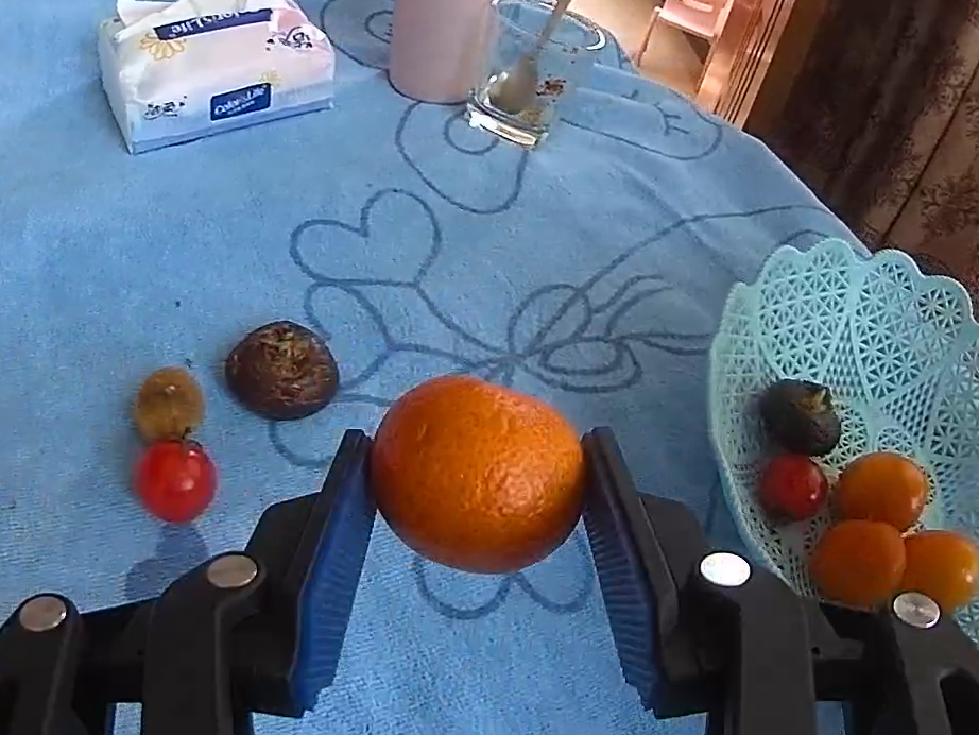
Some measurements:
Q: In this image, is the round orange seen at column 478, row 474 narrower than 2.1 cm? (Y/N)
A: N
Q: Please determine how far apart the round orange seen at column 478, row 474 and the table seen at column 6, row 215 are. Round it.
A: 28 cm
Q: farther from camera: the round orange seen at column 478, row 474 or the table seen at column 6, row 215?
A: the table
